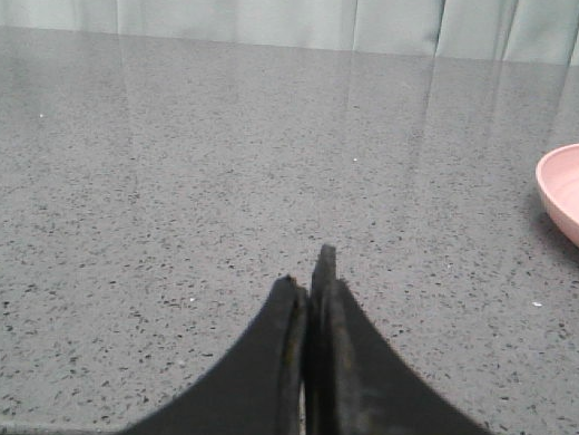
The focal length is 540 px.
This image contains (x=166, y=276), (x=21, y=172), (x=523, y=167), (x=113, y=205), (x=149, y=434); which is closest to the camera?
(x=149, y=434)

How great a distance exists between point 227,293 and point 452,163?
0.743 feet

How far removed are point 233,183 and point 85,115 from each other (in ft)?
0.592

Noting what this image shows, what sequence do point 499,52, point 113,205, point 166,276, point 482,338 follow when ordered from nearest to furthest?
1. point 482,338
2. point 166,276
3. point 113,205
4. point 499,52

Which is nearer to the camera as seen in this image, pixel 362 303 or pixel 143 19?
pixel 362 303

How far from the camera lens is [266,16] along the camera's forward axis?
74.8 centimetres

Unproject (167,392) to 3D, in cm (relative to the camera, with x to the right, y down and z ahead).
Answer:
(-4.4, 6.2, 20.2)

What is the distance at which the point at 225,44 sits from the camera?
75.5 centimetres

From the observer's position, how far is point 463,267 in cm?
27.9

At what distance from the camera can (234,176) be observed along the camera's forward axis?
1.205 feet

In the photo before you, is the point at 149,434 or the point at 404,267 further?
the point at 404,267

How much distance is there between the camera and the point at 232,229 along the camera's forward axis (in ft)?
1.003

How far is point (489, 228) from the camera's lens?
31.7 centimetres

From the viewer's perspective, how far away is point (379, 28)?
29.37 inches

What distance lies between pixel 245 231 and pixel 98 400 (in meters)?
0.126

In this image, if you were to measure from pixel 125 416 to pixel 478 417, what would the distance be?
0.123 m

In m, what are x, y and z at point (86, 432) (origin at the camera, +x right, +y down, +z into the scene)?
(-0.067, 0.070, 0.188)

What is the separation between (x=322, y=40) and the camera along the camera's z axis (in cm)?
75.9

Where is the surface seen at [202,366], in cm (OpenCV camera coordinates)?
(-3.3, 5.6, 21.4)

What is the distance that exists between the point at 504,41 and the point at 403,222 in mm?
549

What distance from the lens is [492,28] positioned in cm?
73.9

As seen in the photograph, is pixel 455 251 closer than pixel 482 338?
No

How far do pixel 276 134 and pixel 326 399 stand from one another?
0.371m
